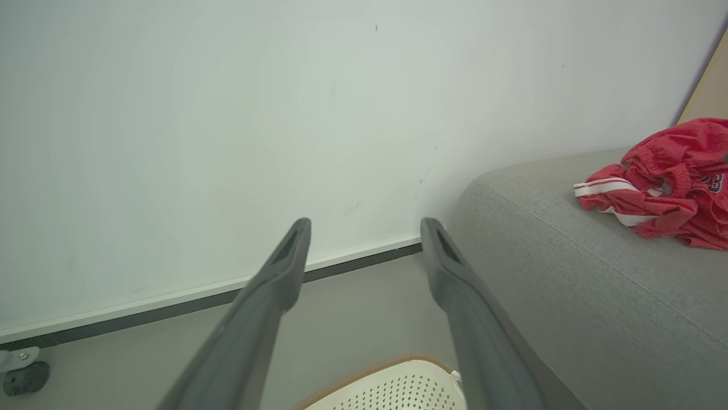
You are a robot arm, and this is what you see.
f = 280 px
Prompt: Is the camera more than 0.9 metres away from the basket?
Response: no

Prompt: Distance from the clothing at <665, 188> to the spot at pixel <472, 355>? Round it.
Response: roughly 0.52 metres

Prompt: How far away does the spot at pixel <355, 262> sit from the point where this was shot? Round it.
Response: Around 0.80 metres.

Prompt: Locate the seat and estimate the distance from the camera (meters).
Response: <569, 273>, 0.44 metres

